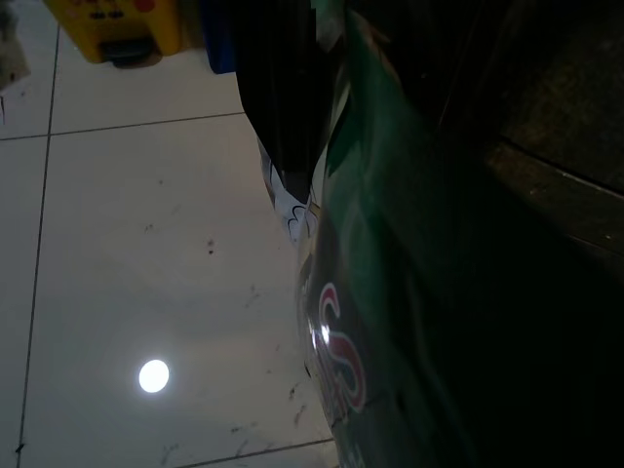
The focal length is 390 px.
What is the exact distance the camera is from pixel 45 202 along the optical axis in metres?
0.55

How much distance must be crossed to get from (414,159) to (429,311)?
2.7 centimetres

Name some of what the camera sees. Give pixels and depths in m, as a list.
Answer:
- green bottle [391,292]: 0.074 m

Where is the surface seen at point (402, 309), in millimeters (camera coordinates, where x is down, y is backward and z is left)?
(13, -72, -17)

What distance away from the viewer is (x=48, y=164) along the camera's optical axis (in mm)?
565

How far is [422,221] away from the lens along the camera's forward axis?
68 millimetres

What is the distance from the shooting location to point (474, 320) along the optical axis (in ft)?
0.20

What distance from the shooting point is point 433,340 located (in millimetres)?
67

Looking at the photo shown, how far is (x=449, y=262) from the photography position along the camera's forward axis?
65 mm

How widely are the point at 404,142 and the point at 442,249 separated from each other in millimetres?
20

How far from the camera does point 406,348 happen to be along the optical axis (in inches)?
2.85

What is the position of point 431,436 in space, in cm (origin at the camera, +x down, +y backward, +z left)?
(3.5, -6.9, -2.1)

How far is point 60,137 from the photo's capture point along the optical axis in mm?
578

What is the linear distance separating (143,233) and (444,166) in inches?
21.12
